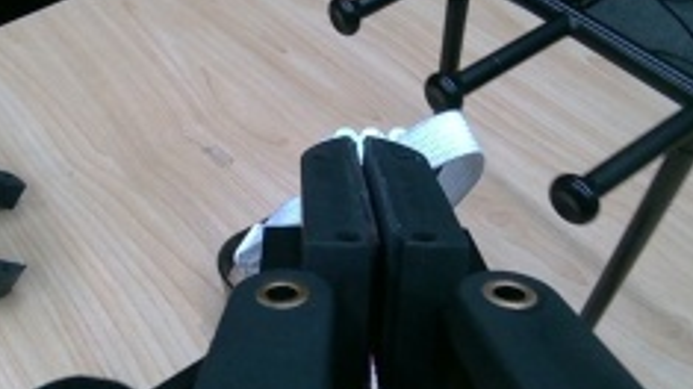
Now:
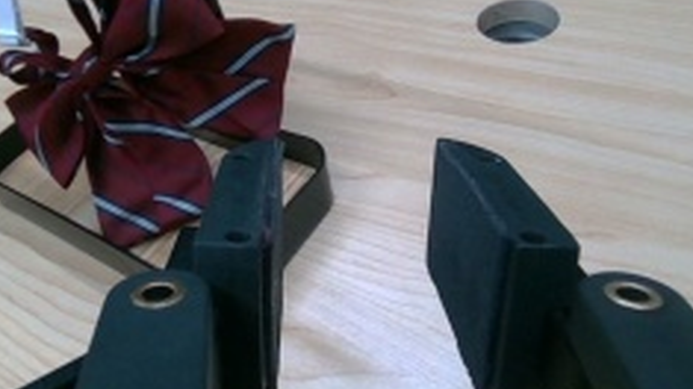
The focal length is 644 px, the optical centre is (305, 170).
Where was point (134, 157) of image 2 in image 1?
hidden
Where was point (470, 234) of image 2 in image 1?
on the gripper
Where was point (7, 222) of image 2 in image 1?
hidden
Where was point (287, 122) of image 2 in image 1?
hidden
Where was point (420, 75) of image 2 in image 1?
out of view
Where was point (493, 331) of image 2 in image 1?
on the gripper
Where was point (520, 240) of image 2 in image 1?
on the gripper
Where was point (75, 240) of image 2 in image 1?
out of view
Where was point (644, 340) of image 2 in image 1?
on the gripper
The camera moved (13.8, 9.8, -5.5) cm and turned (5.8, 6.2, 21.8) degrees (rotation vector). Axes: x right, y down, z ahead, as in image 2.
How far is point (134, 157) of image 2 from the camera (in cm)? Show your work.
In image 1: hidden, so can't triangulate
Estimated depth ~ 32.3 cm
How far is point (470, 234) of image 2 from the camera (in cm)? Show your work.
In image 1: it moves with the camera, so can't triangulate
Estimated depth ~ 8.7 cm
